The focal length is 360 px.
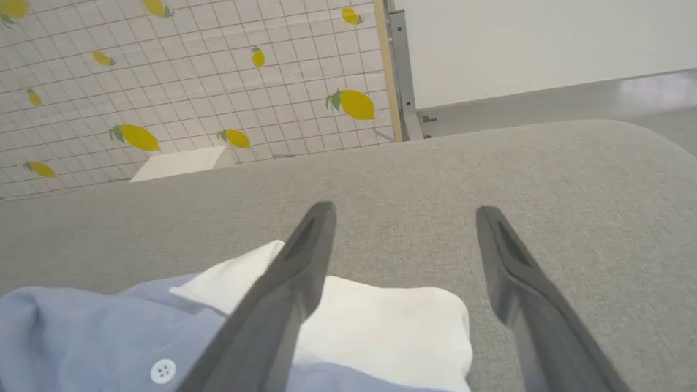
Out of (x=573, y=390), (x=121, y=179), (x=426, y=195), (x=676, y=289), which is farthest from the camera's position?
(x=121, y=179)

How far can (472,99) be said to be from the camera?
1.066 metres

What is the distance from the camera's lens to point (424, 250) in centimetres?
29.2

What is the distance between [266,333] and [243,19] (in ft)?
2.835

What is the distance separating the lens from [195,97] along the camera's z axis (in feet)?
3.043

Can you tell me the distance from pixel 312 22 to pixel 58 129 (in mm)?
744

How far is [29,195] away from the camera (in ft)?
3.835

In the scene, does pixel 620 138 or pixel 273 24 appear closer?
pixel 620 138

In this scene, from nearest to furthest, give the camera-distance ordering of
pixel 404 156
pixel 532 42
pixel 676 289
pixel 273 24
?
pixel 676 289 → pixel 404 156 → pixel 273 24 → pixel 532 42

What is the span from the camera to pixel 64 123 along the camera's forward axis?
0.995 metres

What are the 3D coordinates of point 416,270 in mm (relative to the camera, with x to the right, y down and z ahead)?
(54, 58, 279)

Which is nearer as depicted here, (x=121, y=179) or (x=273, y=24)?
(x=273, y=24)

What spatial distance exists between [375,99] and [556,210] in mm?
661

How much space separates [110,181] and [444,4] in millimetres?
1062

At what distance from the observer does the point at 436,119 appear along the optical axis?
1.102 meters

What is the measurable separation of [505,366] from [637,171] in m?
0.254

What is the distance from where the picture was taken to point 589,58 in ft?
3.144

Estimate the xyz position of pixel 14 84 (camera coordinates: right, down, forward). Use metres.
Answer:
(-0.811, -0.273, 0.930)

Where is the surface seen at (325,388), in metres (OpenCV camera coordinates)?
(-0.011, 0.101, 0.195)

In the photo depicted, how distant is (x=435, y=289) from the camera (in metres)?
0.243

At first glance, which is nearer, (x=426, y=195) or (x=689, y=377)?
(x=689, y=377)

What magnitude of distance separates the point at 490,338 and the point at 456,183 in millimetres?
162

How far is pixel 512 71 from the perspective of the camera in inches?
39.28
